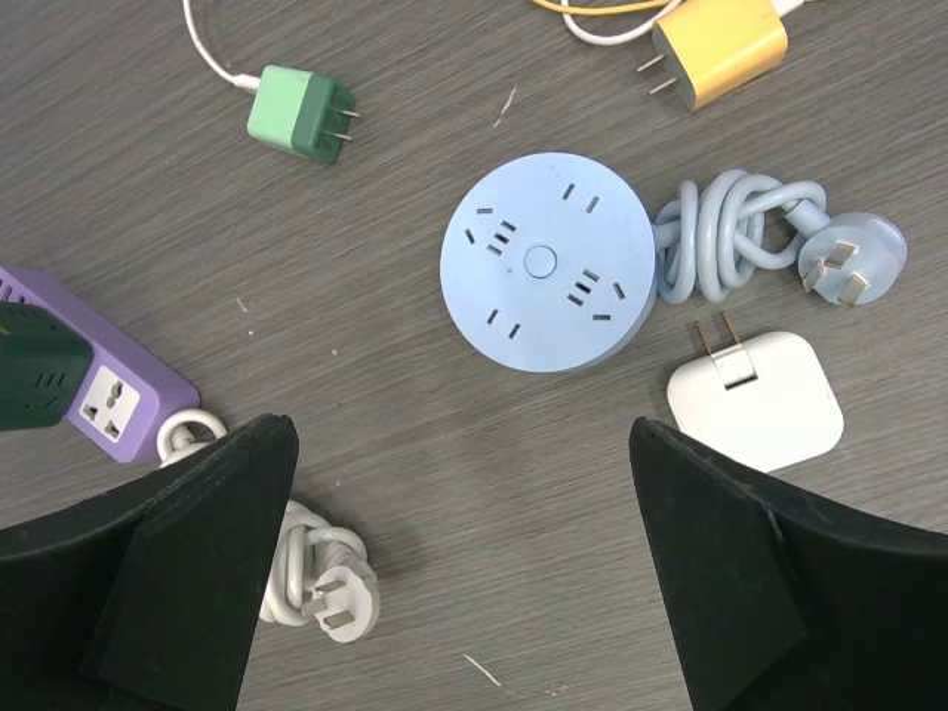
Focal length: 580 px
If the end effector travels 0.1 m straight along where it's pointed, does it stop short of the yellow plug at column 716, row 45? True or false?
True.
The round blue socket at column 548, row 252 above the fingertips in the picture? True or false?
True.
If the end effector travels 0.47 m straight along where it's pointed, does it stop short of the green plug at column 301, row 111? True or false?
False.
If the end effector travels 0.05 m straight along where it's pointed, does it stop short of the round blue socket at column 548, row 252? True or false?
True.
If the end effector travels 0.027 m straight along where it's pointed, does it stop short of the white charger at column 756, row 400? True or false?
True.
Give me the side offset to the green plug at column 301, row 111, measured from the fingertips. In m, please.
Left 0.086 m.
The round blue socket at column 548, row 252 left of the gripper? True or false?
False.
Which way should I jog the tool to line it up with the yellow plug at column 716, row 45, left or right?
Right.
